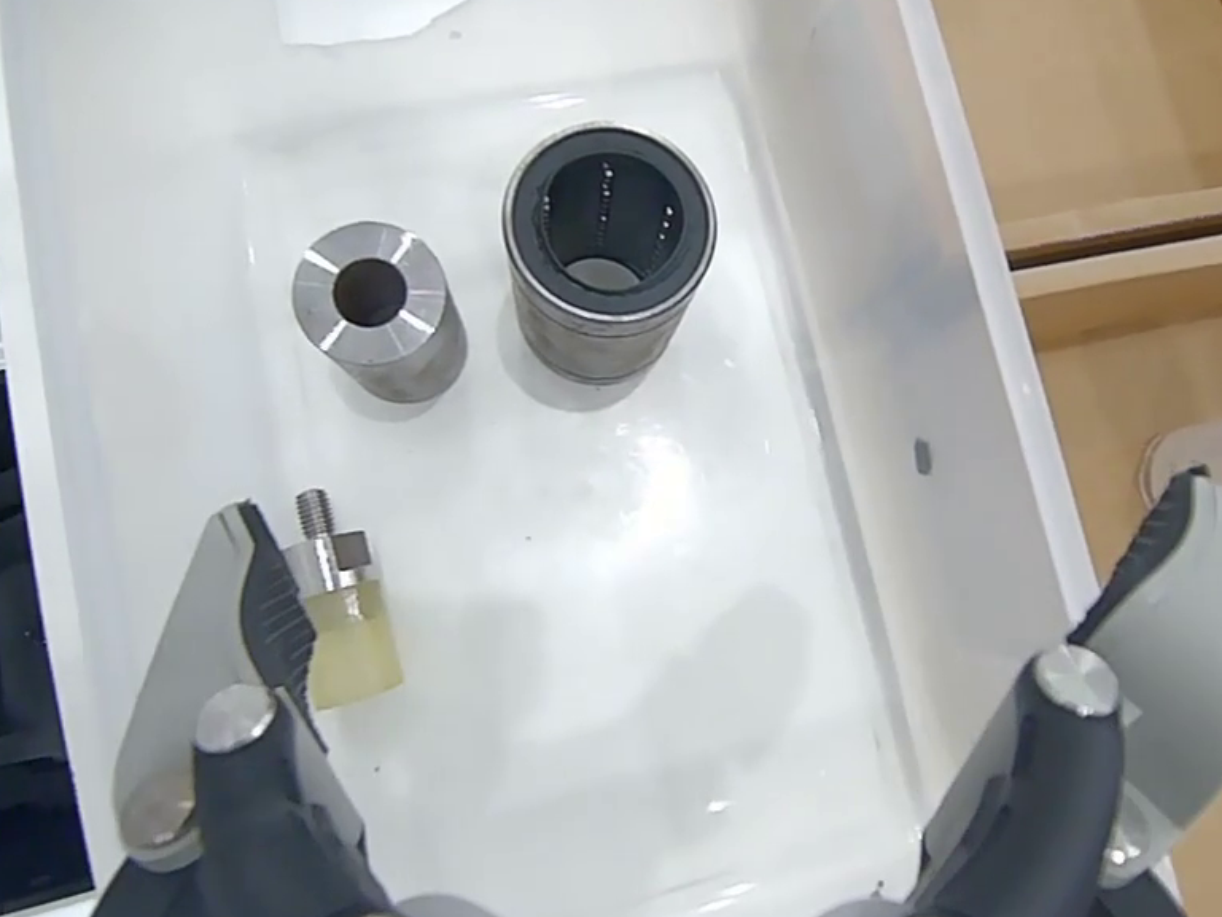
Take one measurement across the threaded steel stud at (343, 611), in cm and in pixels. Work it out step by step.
Real size ≈ 5.9 cm
Opposite edges: (323, 492), (359, 701)
Size in the image = sqrt((359 - 323)^2 + (701 - 492)^2) = 212 px
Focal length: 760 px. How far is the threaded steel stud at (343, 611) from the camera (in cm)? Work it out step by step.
Distance = focal length * real size / size in the image = 760 * 5.9 / 212 = 21.2 cm
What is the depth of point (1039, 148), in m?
0.278
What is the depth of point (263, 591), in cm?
10.2
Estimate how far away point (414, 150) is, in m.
0.245
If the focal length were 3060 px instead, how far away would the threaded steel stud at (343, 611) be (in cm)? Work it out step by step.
Distance = focal length * real size / size in the image = 3060 * 5.9 / 212 = 85.2 cm
